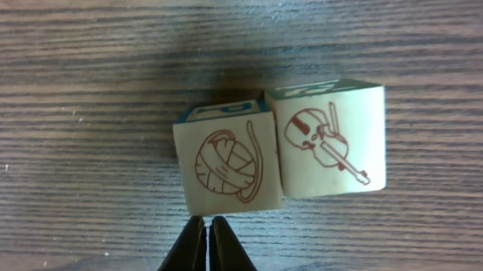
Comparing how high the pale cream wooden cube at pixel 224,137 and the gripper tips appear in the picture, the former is higher.
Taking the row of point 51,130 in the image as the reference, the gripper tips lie below it.
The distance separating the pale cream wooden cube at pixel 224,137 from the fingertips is 1.4 inches.
